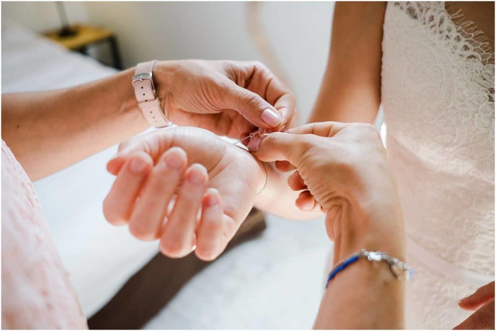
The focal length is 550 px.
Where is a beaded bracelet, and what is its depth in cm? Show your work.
Pixel: (374, 256)
Edge pixels: (334, 264), (412, 269)
Size in pixels = sqrt((412 - 334)^2 + (269 - 264)^2) = 78 px
Actual size: about 6.2 cm
Distance from the camera = focal length * actual size / size in pixels = 550 * 6.2 / 78 = 43.7 cm
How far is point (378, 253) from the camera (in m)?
0.44
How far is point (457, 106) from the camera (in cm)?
58.9
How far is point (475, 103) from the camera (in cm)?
57.5
